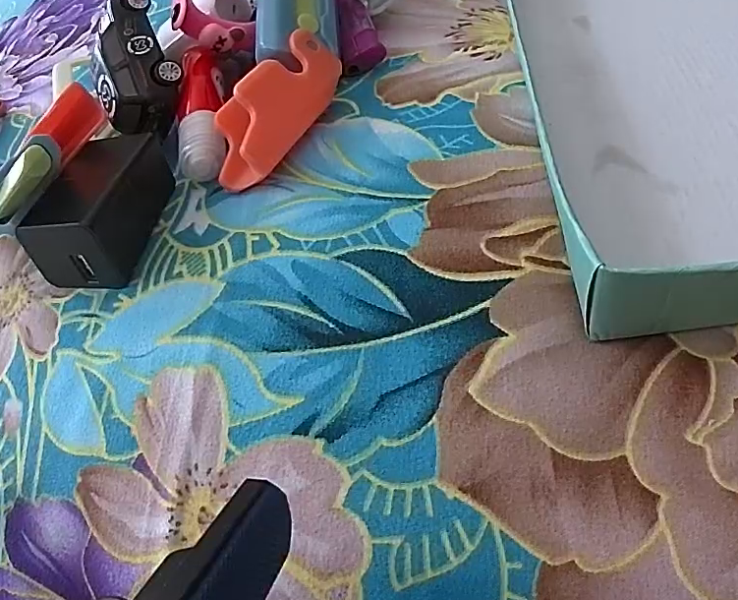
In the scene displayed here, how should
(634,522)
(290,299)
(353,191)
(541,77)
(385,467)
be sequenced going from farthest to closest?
(541,77), (353,191), (290,299), (385,467), (634,522)

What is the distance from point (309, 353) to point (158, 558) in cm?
7.0

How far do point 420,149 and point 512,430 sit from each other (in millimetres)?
109

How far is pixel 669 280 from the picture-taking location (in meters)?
0.13

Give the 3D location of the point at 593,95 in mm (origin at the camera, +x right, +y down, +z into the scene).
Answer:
(82, -79, 210)

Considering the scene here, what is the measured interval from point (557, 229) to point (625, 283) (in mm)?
50

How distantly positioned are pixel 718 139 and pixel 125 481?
22.5 centimetres

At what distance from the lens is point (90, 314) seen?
0.643ft

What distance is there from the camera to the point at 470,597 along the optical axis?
121mm

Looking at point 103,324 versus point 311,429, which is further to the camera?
point 103,324

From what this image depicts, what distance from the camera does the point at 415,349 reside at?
0.528 ft

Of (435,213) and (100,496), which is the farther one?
(435,213)

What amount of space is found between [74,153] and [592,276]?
187 millimetres

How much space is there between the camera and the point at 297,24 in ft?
0.75

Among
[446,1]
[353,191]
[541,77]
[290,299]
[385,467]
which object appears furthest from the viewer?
[446,1]

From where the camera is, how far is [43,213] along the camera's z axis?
0.18m

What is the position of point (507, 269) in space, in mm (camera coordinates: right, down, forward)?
(40, -9, 171)

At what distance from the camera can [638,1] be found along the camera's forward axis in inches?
9.79

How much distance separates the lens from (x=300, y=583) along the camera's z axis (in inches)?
5.13

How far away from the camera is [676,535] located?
11.7 centimetres

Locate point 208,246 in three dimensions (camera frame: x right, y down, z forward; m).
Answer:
(-0.055, -0.018, 0.200)

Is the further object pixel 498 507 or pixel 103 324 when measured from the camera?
pixel 103 324

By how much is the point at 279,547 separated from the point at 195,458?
0.05m
